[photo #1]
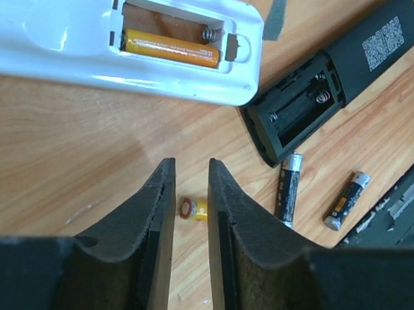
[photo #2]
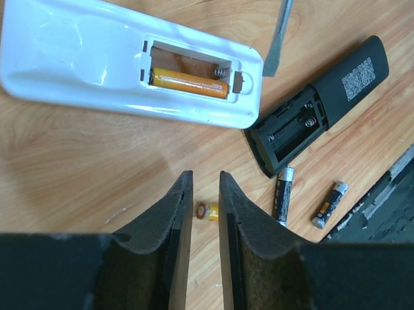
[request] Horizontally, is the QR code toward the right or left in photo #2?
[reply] right
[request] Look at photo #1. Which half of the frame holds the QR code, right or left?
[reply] right
